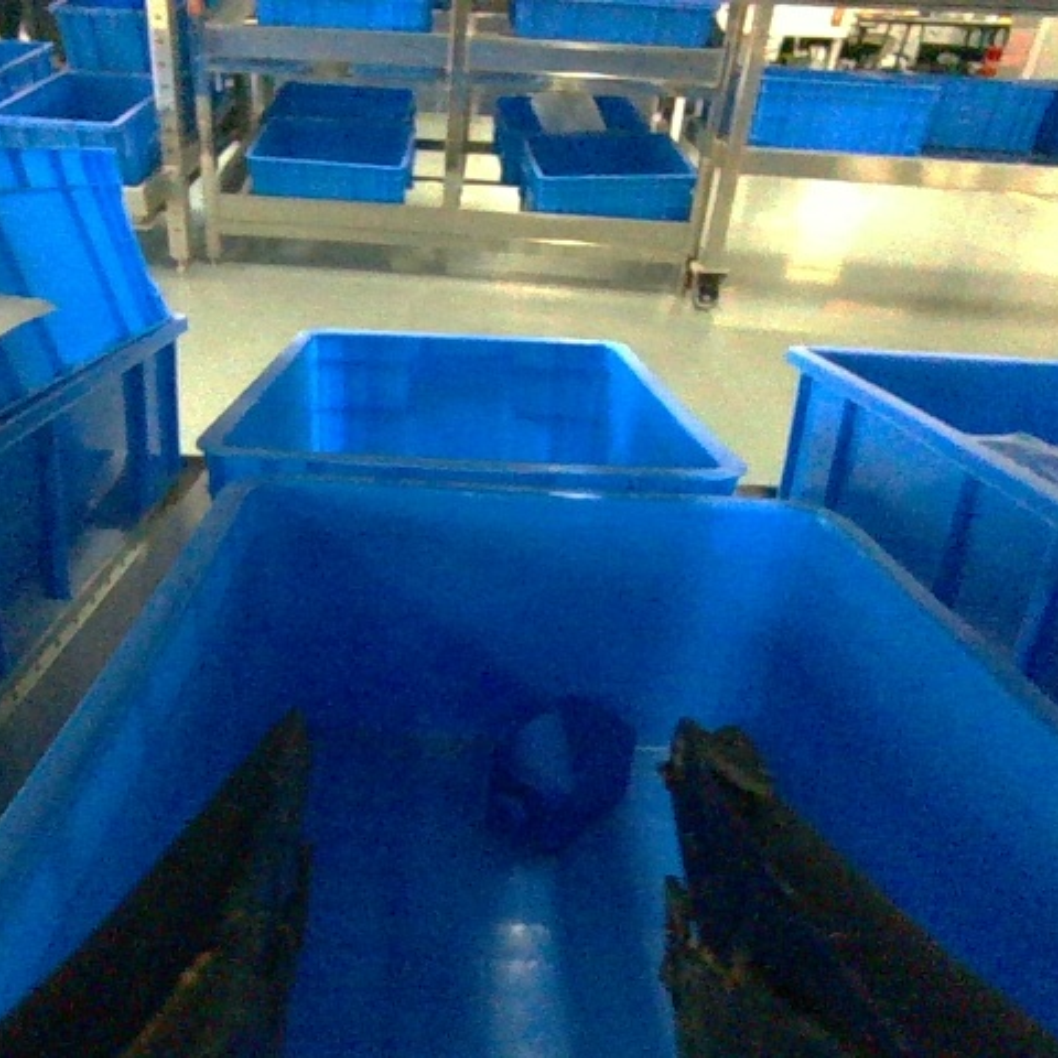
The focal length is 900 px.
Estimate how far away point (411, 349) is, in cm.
85.7
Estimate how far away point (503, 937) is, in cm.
39.3
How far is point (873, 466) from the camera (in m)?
0.706
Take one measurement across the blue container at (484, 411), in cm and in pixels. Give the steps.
Actual size ≈ 31.7 cm
Edges: (228, 410), (688, 413)
Apparent size = √((688 − 228)² + (413 − 410)²) = 460 px
